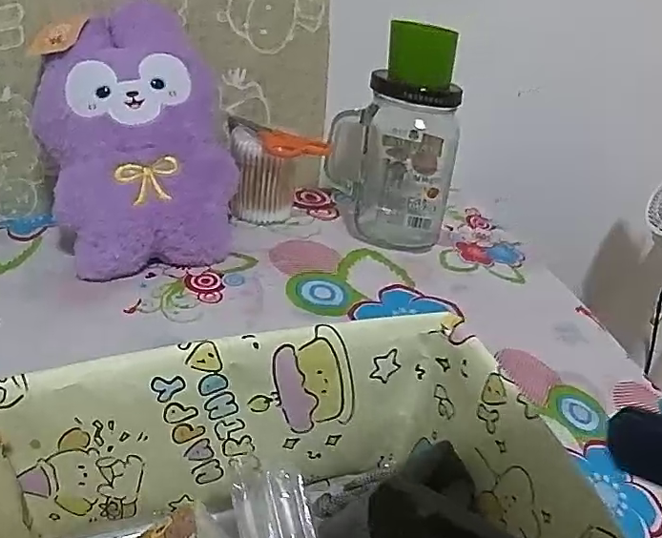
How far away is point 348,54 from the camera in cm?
53.9

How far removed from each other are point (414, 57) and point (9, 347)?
35.3cm

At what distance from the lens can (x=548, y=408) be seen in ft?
1.14

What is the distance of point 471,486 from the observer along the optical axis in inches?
8.23

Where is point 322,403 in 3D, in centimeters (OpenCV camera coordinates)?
(-0.3, 5.2, 22.2)

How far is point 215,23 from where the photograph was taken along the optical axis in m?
0.48

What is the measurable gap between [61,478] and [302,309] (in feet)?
0.75

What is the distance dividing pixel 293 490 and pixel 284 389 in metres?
0.04

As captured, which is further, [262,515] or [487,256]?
[487,256]

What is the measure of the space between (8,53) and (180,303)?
269mm

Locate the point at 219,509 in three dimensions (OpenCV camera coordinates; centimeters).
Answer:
(-4.5, 9.9, 22.5)

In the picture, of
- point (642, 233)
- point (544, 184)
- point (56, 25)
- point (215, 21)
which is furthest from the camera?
point (642, 233)

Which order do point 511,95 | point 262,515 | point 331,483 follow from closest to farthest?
point 262,515
point 331,483
point 511,95

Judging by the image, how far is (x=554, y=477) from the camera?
175 mm

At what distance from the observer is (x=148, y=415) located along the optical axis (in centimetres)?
19.1

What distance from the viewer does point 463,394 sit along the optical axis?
0.724 feet

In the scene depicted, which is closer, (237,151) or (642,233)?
(237,151)

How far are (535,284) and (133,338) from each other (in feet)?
1.08

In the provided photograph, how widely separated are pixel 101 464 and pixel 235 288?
226 mm

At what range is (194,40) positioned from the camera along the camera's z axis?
48.1cm

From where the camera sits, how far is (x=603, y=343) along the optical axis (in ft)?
1.40

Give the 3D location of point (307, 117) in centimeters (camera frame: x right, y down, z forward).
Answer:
(-1.7, -14.7, 55.6)

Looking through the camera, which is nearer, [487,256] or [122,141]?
[122,141]
